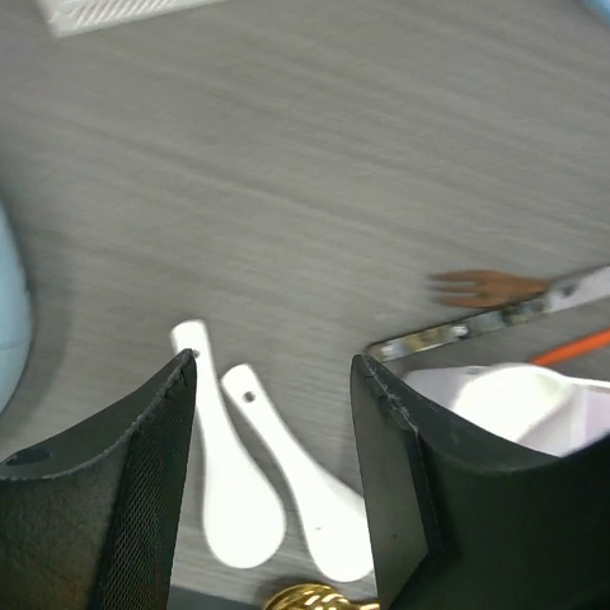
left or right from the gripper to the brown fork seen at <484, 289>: right
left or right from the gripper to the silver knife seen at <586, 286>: right
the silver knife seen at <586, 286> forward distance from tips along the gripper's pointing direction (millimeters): 130
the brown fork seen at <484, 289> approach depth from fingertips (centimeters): 12
